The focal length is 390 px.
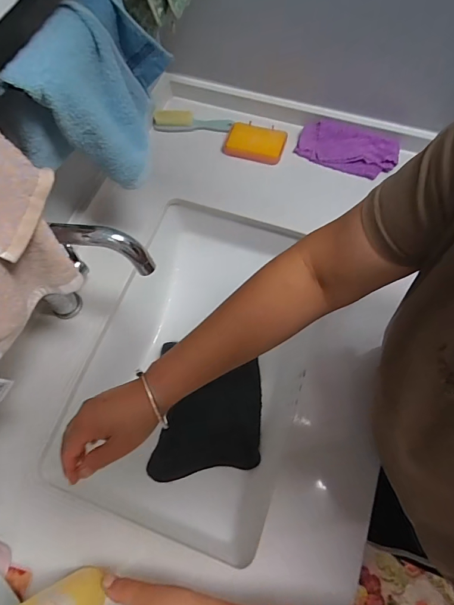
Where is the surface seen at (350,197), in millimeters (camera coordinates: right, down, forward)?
(266, -225, 831)

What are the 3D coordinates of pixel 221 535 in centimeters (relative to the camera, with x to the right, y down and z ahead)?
(-0.7, 34.1, 56.4)

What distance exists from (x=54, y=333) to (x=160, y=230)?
0.268m

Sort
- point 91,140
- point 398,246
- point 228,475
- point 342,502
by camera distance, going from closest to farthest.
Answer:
point 398,246 < point 91,140 < point 342,502 < point 228,475

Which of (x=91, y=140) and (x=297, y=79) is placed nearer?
(x=91, y=140)

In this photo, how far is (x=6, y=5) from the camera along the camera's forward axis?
1.080ft

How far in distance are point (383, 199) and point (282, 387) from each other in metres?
0.422

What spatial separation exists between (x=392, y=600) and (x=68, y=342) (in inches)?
45.18

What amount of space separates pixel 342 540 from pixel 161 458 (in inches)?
11.93

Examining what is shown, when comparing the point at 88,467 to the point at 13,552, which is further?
the point at 13,552

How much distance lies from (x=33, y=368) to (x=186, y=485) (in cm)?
30.7

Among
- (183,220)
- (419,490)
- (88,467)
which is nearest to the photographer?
(419,490)

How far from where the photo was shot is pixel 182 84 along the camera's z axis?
2.571 feet

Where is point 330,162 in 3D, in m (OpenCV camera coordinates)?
(0.198, -0.266, 0.733)

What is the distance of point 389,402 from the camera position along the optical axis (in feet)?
1.303

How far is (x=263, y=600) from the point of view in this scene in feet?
1.576

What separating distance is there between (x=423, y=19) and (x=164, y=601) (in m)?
1.029

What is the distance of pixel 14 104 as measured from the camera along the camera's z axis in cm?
39.7

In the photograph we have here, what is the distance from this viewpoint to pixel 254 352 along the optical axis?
1.403ft

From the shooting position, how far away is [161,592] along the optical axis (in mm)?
369

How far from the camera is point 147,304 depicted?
0.812 m

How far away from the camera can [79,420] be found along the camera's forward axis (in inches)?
15.60

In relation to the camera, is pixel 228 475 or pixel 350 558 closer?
pixel 350 558
